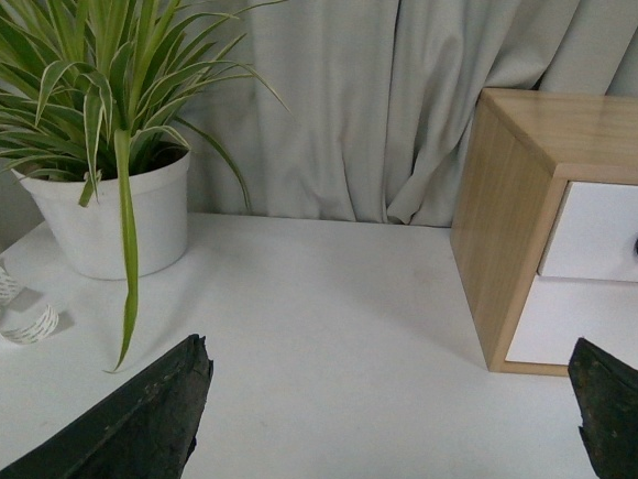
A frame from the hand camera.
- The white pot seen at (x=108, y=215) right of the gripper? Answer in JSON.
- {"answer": false}
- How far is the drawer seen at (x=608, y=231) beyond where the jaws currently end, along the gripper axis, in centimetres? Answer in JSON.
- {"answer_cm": 21.8}
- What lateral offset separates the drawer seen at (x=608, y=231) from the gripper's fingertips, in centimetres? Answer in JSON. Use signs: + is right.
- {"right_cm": 18.9}
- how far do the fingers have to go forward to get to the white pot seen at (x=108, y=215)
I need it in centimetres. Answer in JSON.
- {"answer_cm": 33.5}
